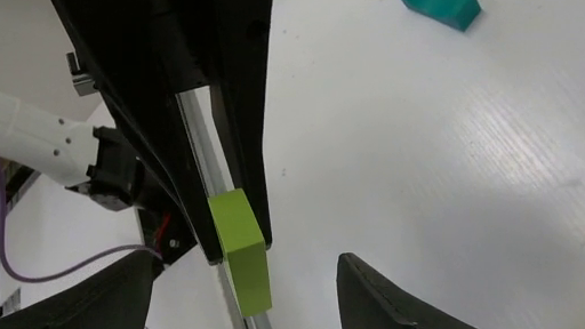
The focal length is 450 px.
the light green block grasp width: 0.013 m
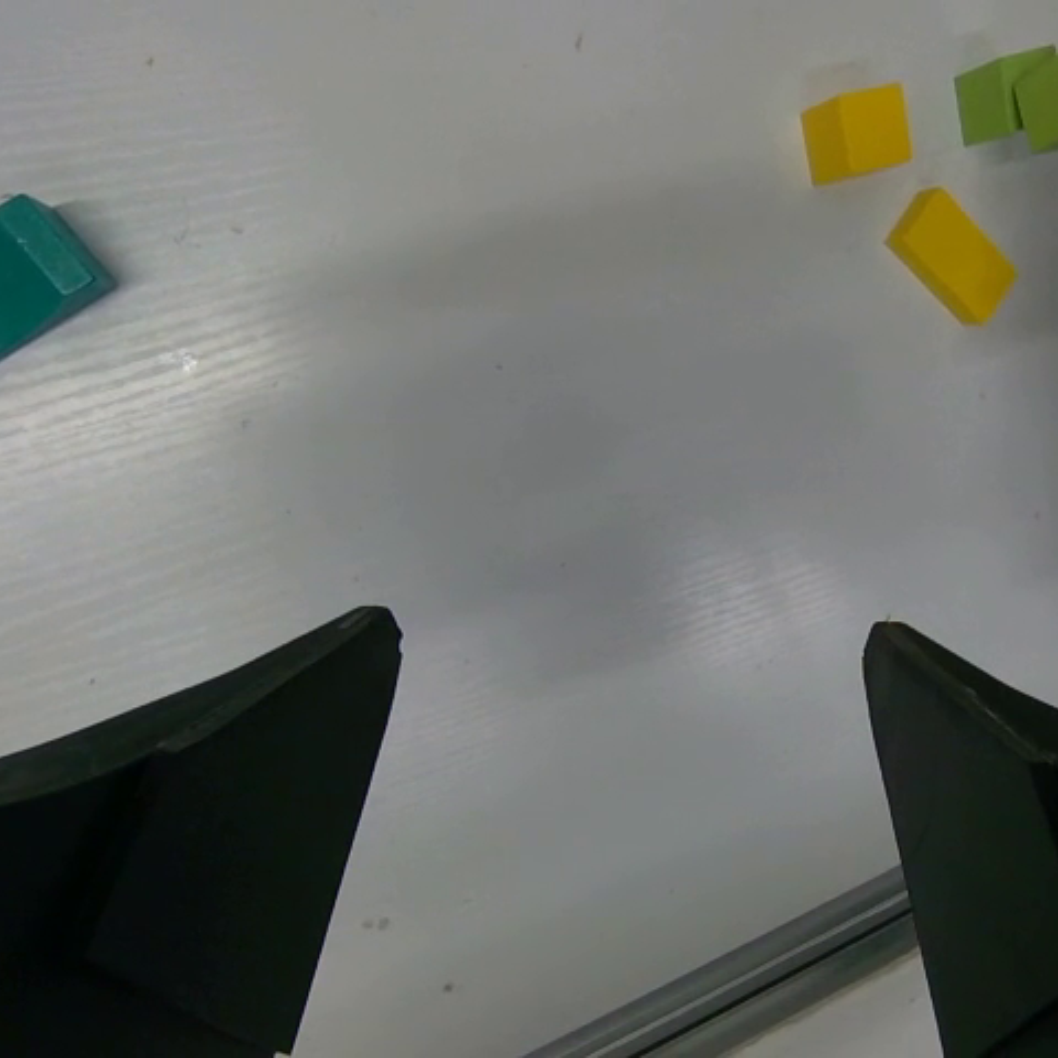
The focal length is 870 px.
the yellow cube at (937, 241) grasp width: 0.029 m
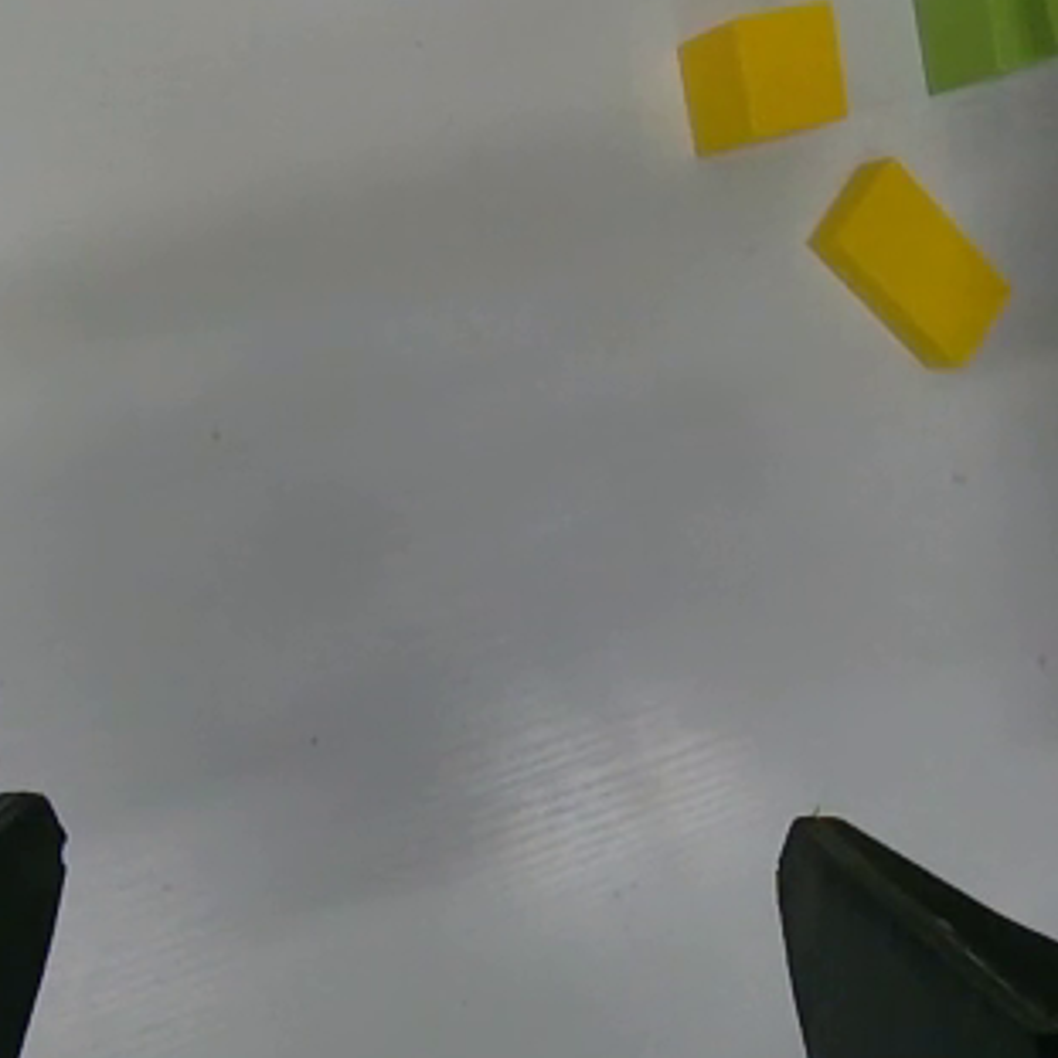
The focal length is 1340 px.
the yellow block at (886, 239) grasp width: 0.028 m
